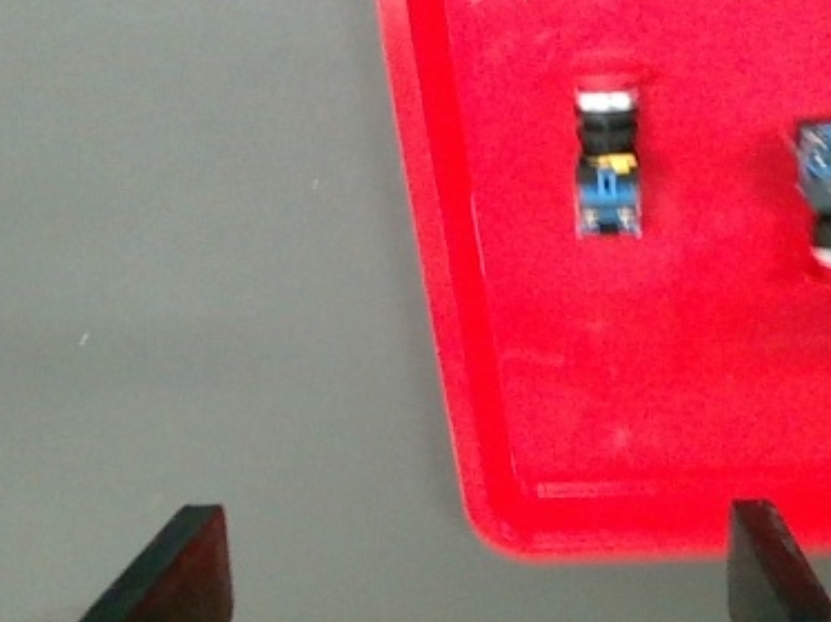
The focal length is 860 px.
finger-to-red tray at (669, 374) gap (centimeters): 30.2
